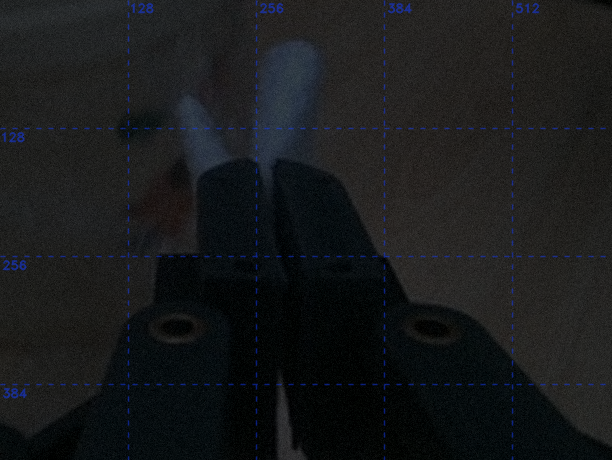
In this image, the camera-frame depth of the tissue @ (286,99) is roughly 0.143 metres.
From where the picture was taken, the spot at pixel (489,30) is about 0.468 metres away.
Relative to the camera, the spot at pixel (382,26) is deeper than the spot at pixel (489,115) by 0.061 metres.
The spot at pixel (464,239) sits 0.321 metres from the camera.
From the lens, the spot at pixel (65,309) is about 0.224 metres away.
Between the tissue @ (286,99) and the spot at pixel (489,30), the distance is 0.363 metres.
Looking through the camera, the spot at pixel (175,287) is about 0.090 metres away.
